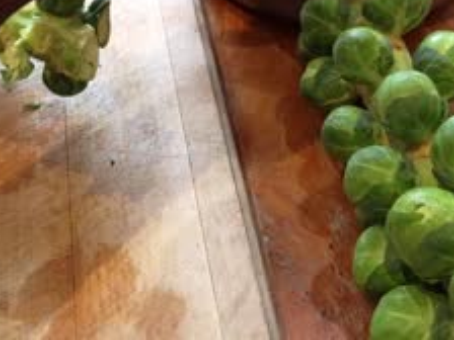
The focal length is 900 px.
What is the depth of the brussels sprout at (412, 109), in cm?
62.8
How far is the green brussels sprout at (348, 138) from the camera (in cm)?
66.5
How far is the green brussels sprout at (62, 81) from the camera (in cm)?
77.5
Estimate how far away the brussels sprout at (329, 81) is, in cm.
73.0
